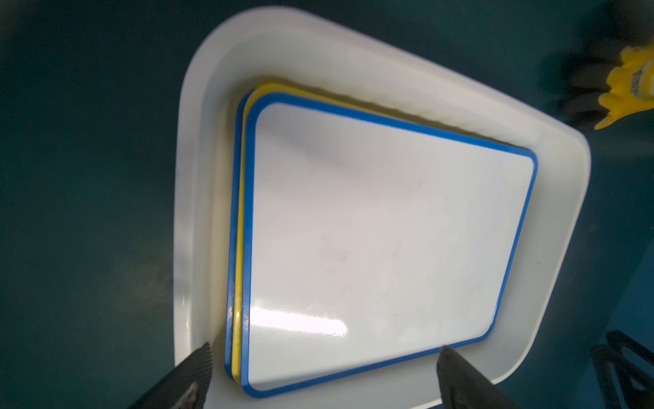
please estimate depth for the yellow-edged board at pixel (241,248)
About 6.1 inches
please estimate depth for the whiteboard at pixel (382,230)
About 7.5 inches
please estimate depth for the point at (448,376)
About 3.3 inches
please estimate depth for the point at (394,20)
About 7.4 inches
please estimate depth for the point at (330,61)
About 5.3 inches
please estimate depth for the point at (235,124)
About 5.8 inches
